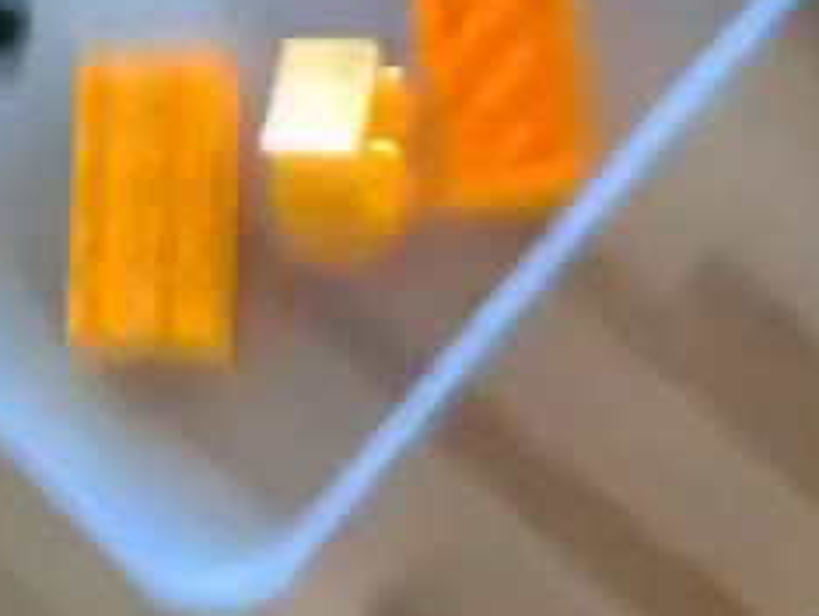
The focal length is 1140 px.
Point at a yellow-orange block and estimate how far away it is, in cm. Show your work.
Pixel: (162, 99)
Edges: (151, 355), (157, 47)
Apparent size = sqrt((157 - 151)^2 + (355 - 47)^2) = 308 px
True size: about 6.5 cm
Depth = focal length * true size / apparent size = 1140 * 6.5 / 308 = 24.1 cm
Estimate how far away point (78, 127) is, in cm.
24.2
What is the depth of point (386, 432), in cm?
25.8
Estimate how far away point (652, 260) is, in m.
0.250
